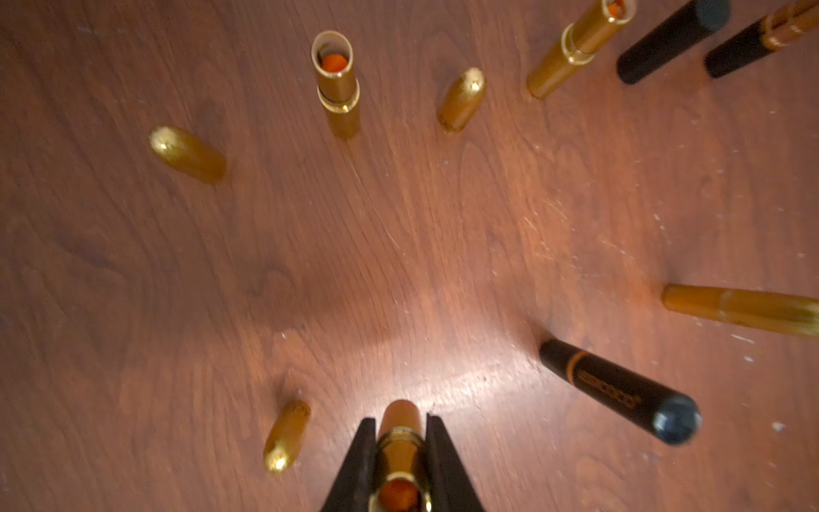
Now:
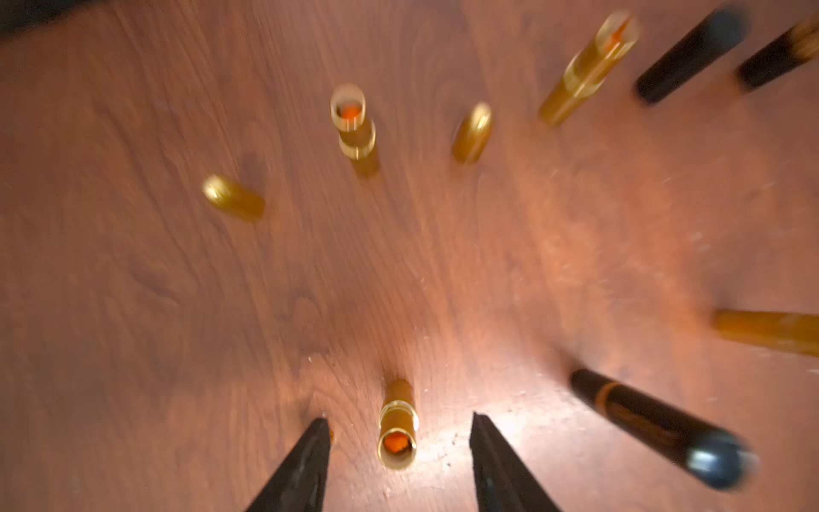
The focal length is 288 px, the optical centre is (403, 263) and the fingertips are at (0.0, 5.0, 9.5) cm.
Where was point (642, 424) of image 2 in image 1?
[606, 389]
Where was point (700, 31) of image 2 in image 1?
[691, 8]
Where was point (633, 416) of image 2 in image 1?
[598, 382]
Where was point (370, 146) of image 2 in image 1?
[353, 103]
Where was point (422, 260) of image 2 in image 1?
[404, 232]
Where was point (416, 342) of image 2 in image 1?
[397, 316]
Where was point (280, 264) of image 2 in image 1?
[246, 233]
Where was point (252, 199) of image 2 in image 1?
[211, 156]
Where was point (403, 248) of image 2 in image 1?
[385, 219]
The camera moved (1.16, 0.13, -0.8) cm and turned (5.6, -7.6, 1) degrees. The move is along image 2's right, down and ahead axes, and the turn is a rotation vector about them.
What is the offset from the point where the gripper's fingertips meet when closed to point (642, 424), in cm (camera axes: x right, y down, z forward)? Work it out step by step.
In image 1: (606, 389)
Lens distortion: small
Corrected for the turn = (606, 389) rotated by (-5.6, 7.6, -1) degrees = (686, 437)
Disparity in x = 686 − 642 = 44 px
Pixels from centre = 686 − 403 = 283 px
Depth = (focal length × move right − pixels from centre × move ahead) ÷ disparity = (288 × 1.16 − 283 × (-0.8)) ÷ 44 = (334.08 − (-226.4)) ÷ 44 = 560.48 ÷ 44 = 12.7 cm
Right of the camera ≈ 10.6 cm
Down from the camera ≈ 6.6 cm
From the fingertips = (right, down, depth) − fingertips = (10.6, 6.6, 12.7) − (0.0, 5.0, 9.5) = (10.6, 1.6, 3.2) cm
Is that point where the fingertips would close? no
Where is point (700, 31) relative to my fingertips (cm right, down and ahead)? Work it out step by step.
In image 1: (691, 8)
Lens distortion: small
Corrected for the turn = (691, 8) rotated by (-5.6, 7.6, -1) degrees = (744, 16)
Disparity in x = 744 − 700 = 44 px
Pixels from centre = 744 − 403 = 341 px
Depth = (focal length × move right − pixels from centre × move ahead) ÷ disparity = (288 × 1.16 − 341 × (-0.8)) ÷ 44 = (334.08 − (-272.8)) ÷ 44 = 606.88 ÷ 44 = 13.8 cm
Right of the camera ≈ 14.3 cm
Down from the camera ≈ -10.4 cm
From the fingertips = (right, down, depth) − fingertips = (14.3, -10.4, 13.8) − (0.0, 5.0, 9.5) = (14.3, -15.4, 4.3) cm
Is that point where the fingertips would close? no
